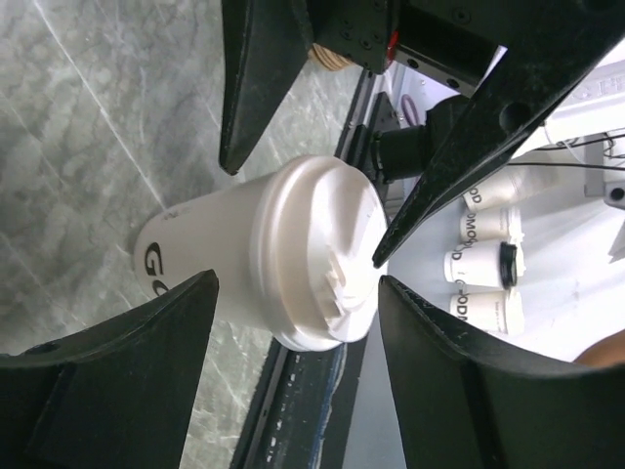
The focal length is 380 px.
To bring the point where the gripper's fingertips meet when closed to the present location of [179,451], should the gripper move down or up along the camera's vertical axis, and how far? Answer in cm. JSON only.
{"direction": "down", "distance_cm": 4.6}

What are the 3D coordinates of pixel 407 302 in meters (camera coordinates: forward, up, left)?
(0.111, -0.019, -0.028)

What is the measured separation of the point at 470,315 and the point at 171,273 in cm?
67.8

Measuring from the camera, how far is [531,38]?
0.311 ft

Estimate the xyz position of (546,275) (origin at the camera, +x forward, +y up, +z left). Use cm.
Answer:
(129.6, -13.0, -80.5)

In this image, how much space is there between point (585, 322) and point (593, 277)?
0.33 m

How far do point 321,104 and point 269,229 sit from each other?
295 mm

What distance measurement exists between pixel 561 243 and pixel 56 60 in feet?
4.27

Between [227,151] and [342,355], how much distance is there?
0.28 metres

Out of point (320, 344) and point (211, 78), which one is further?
point (211, 78)

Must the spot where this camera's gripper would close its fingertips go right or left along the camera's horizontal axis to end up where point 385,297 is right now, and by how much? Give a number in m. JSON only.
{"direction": "right", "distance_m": 0.032}

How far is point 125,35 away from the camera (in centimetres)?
22.2

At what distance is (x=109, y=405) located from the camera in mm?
73

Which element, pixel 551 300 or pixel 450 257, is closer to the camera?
pixel 450 257

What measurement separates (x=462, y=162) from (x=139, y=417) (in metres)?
0.12

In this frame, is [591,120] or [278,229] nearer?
[278,229]

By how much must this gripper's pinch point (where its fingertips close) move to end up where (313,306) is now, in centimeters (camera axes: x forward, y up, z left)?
(-0.2, -0.9, -0.7)

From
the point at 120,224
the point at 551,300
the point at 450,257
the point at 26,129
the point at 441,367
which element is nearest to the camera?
the point at 441,367

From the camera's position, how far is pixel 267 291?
0.474 feet

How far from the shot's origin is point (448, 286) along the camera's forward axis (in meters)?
0.77

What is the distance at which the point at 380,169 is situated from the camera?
478 mm

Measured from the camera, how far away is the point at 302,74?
0.38m

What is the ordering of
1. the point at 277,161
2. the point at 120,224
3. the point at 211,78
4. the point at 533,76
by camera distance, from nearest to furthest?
the point at 533,76
the point at 120,224
the point at 211,78
the point at 277,161

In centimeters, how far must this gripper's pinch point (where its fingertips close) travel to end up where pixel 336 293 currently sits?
1.7

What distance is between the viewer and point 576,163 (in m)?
0.71

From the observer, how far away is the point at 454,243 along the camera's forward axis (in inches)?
32.43

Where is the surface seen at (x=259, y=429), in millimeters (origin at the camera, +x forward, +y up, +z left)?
(292, -148, 40)
